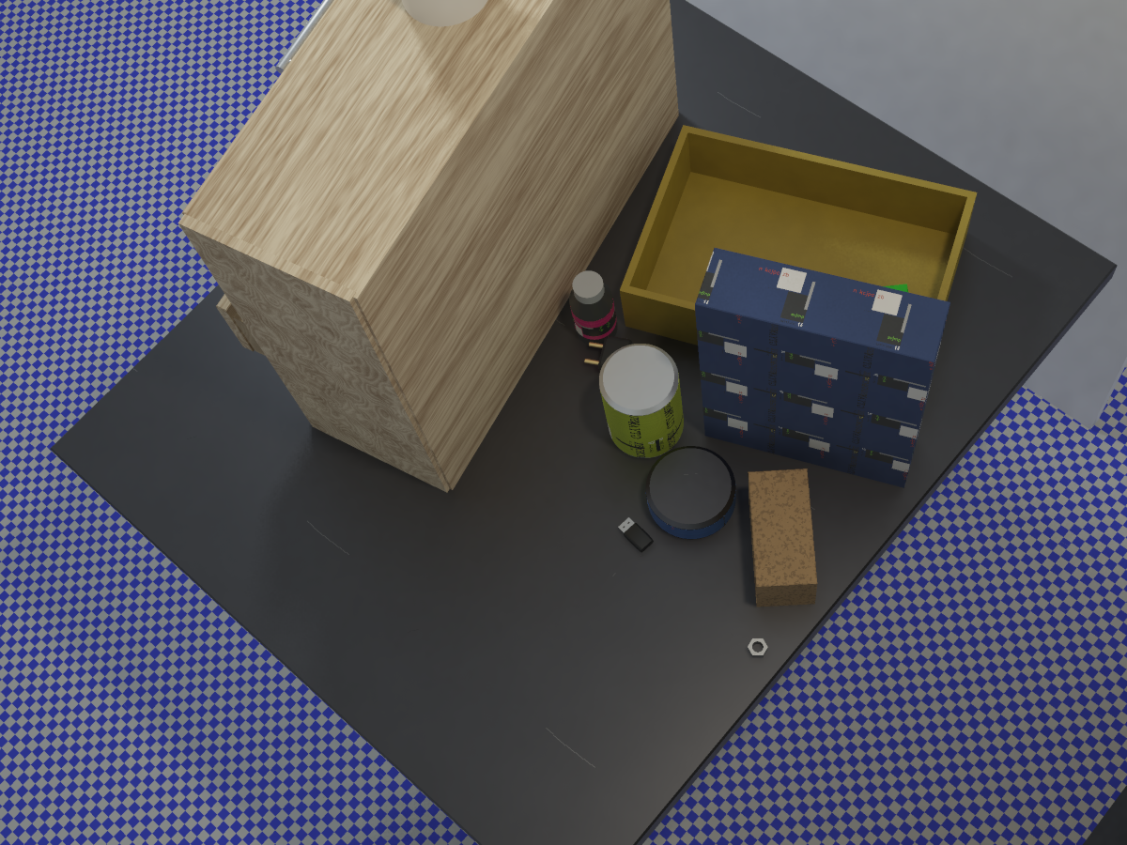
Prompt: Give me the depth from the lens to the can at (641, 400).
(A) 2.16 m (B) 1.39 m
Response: B

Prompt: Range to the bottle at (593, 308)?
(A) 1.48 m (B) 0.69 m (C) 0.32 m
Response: A

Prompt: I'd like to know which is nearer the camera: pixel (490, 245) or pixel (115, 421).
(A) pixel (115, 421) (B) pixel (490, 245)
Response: B

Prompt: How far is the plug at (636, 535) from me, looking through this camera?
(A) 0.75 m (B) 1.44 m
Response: B

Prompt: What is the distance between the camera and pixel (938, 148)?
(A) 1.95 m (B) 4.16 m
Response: A

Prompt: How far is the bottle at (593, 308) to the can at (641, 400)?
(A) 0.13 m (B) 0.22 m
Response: A

